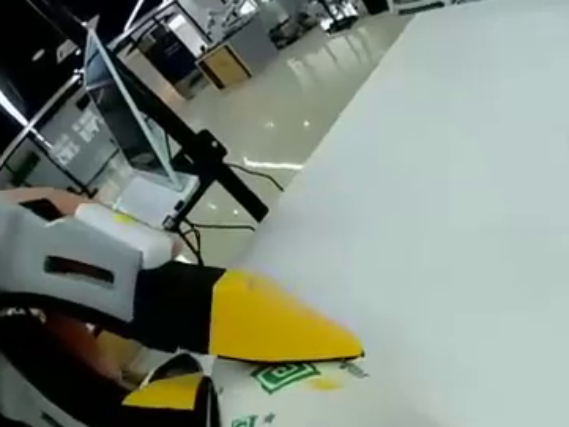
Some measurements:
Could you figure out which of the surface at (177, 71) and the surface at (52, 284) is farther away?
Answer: the surface at (177, 71)
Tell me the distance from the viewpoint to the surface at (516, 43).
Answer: approx. 46 centimetres
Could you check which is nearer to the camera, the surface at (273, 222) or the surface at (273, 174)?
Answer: the surface at (273, 222)
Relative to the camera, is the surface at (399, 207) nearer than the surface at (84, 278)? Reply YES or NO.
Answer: NO
